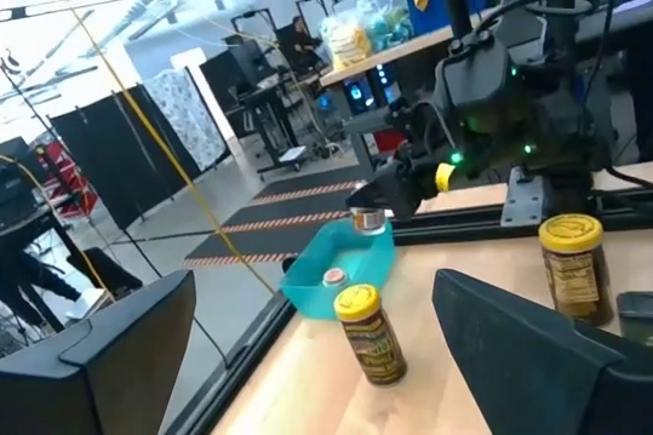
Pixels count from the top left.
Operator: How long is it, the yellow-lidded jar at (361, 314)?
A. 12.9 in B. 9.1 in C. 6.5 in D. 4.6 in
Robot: D
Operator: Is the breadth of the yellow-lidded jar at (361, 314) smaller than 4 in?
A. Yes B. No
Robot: A
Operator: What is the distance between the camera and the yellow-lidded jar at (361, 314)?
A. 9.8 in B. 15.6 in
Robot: B
